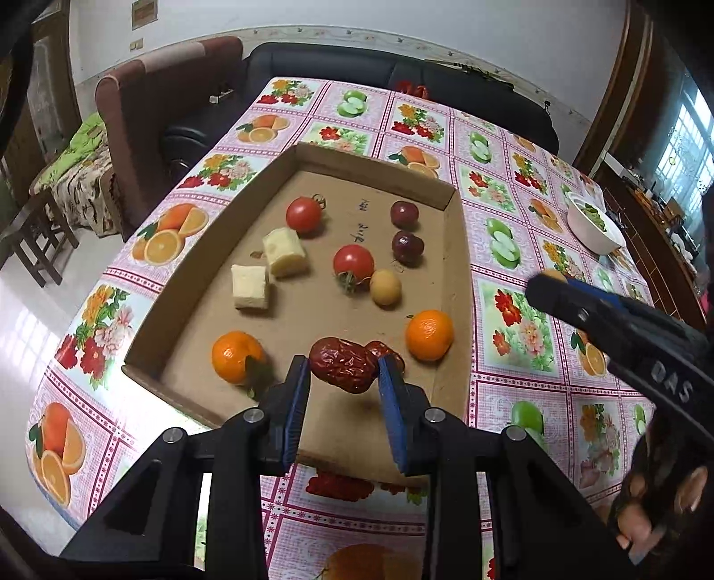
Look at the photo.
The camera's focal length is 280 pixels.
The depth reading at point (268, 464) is 0.064 metres.
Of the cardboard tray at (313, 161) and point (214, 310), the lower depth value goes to point (214, 310).
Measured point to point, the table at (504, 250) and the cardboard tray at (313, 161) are 0.260 metres apart.
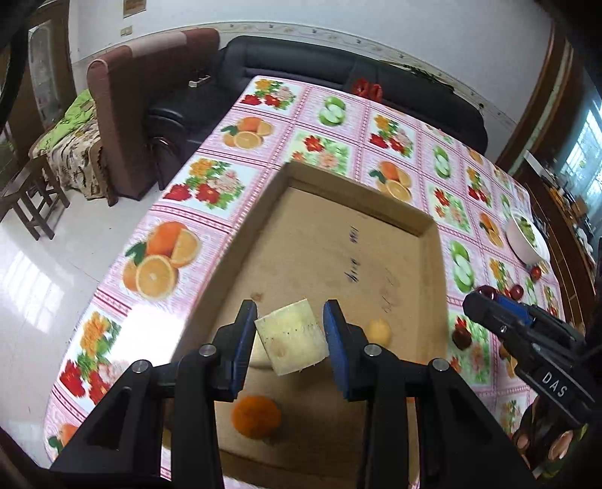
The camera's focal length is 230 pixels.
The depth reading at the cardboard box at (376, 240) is 0.261 metres.
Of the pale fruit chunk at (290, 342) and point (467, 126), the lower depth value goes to the pale fruit chunk at (290, 342).
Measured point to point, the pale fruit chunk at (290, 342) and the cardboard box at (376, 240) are 0.196 metres apart.
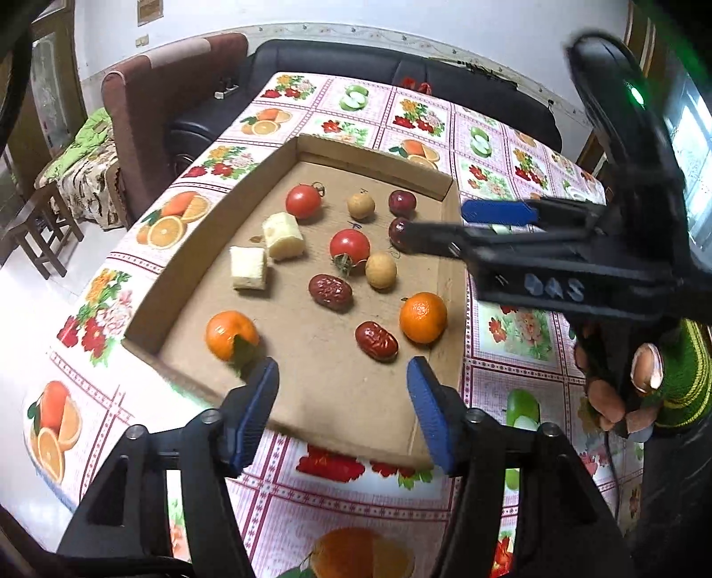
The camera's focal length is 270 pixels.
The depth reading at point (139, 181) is 0.977 metres.
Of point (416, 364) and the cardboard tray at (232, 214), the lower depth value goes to point (416, 364).
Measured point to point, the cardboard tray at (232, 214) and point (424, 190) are 0.223 metres apart.
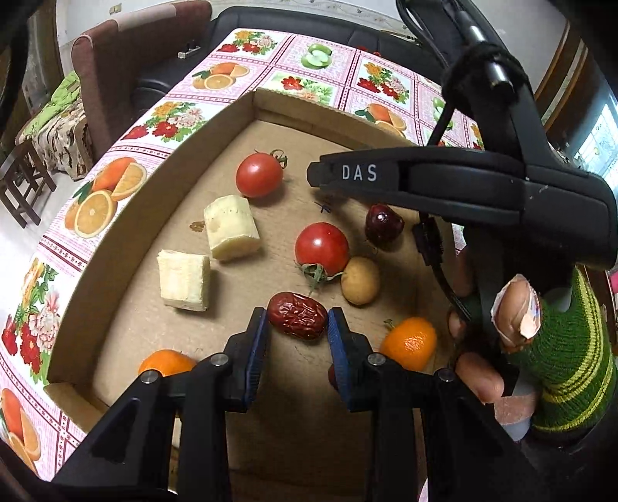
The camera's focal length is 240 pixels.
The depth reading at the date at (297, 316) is 0.115 metres.
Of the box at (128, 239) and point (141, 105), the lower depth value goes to the box at (128, 239).
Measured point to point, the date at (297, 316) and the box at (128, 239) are 0.111 metres apart.
